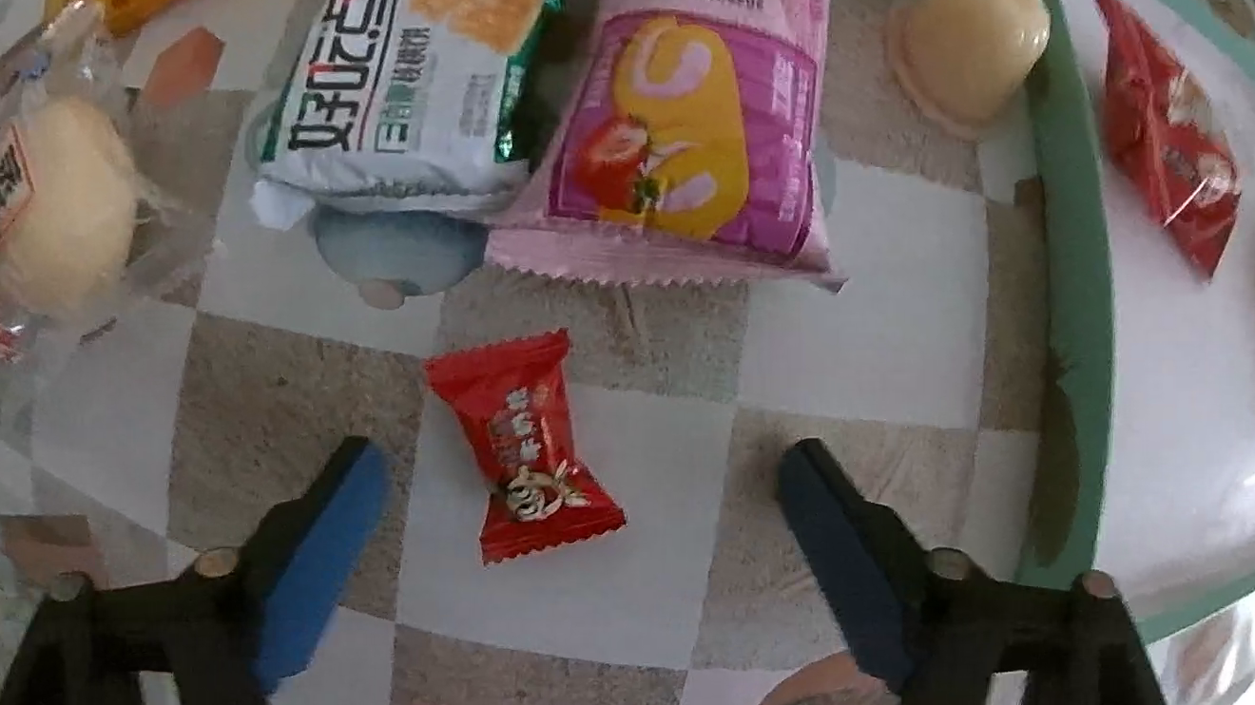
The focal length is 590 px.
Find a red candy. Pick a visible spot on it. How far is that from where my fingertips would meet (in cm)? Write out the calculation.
Where the fingertips would meet: pixel (581, 443), depth: about 12.9 cm
Red candy: pixel (523, 445), depth: about 10.7 cm
Forward = object depth - fingertip depth = 10.7 - 12.9 = -2.2 cm
Right of the fingertips: about -1.1 cm
Down from the fingertips: about -0.6 cm
Distance = sqrt(forward^2 + right^2 + down^2) = sqrt((-2.2)^2 + (-1.1)^2 + (-0.6)^2) = 2.5 cm
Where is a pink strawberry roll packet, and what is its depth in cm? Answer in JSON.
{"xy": [701, 89], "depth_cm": 9.8}
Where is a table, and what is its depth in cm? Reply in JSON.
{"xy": [661, 373], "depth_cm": 12.5}
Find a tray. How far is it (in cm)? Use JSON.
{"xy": [1061, 222], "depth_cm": 11.9}
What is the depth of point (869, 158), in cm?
13.4
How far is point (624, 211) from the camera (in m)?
0.105
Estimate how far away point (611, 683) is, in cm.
11.1
